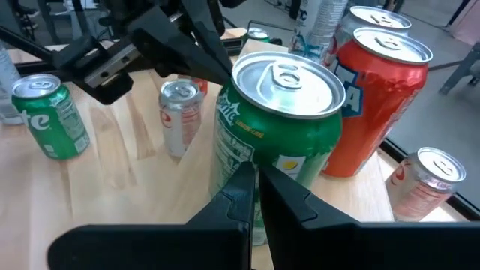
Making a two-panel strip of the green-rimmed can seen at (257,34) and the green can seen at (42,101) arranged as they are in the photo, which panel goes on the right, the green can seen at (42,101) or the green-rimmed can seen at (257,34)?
the green-rimmed can
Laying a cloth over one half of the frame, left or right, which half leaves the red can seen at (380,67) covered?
right
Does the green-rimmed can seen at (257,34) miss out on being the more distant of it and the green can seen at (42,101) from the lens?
no
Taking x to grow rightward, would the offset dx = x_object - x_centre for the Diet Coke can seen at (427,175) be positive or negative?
positive
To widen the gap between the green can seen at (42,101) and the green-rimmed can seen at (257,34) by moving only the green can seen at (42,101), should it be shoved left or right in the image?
left
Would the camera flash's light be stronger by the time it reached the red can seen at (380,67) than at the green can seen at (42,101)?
yes
